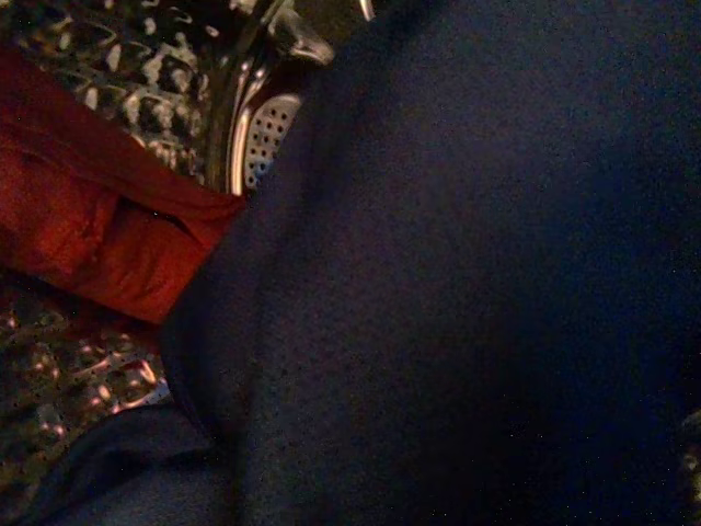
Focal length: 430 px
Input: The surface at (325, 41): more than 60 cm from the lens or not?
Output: No.
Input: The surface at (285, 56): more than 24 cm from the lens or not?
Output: Yes.
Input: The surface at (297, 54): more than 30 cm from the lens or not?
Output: Yes.
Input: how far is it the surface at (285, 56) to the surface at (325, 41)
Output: The surface at (285, 56) and the surface at (325, 41) are 3.7 cm apart.
